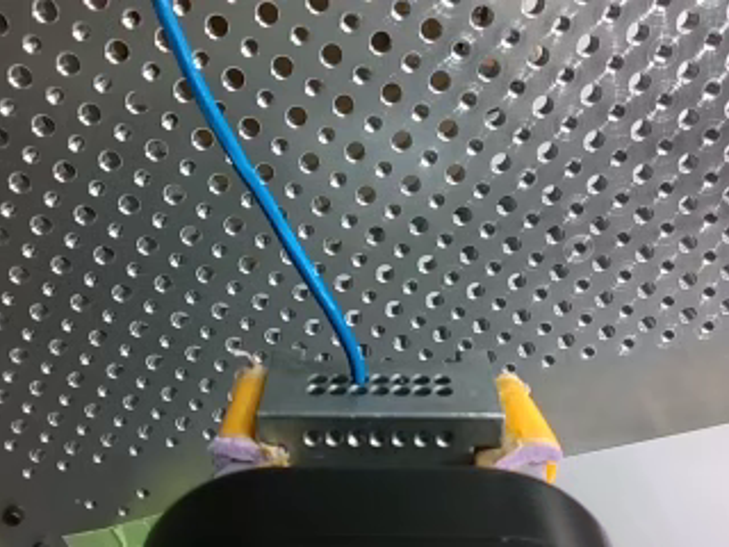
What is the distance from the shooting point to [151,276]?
1.030 ft

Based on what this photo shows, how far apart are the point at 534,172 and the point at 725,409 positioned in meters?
0.180

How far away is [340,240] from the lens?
31.0 cm

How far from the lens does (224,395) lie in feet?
1.138

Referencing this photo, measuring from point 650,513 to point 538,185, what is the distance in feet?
0.740

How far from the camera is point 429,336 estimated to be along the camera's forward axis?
1.102 ft

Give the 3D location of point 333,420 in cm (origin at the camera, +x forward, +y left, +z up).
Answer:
(11.2, 0.5, -2.4)

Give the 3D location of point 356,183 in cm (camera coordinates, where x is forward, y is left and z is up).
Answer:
(29.8, 0.3, 3.9)

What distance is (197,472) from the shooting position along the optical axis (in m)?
0.370

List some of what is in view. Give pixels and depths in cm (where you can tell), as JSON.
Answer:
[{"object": "grey connector", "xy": [377, 399], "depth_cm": 11.5}, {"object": "blue cable", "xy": [263, 194]}]

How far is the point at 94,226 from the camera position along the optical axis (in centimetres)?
30.2

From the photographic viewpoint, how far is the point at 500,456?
0.114 metres

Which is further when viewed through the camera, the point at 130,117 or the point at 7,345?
the point at 7,345

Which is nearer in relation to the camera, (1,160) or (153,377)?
(1,160)

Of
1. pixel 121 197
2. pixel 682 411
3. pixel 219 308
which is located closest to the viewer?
pixel 121 197

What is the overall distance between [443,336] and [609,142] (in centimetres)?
11.8

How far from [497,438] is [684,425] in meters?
0.302

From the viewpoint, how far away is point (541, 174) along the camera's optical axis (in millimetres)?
300
